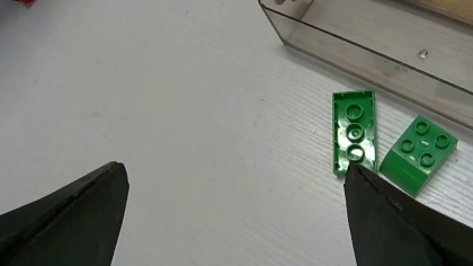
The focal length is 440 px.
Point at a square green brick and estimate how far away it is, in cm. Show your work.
Position in the image: (419, 154)
Edge pixels: (399, 139), (437, 171)
Size in the image = sqrt((437 - 399)**2 + (171 - 139)**2) = 50 px
Real size ~ 3.3 cm
Depth = focal length * real size / size in the image = 440 * 3.3 / 50 = 29.0 cm
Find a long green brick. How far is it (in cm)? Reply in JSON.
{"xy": [354, 132], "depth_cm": 33.6}
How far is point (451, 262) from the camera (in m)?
0.07
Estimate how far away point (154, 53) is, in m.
0.43
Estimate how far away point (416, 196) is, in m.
0.31
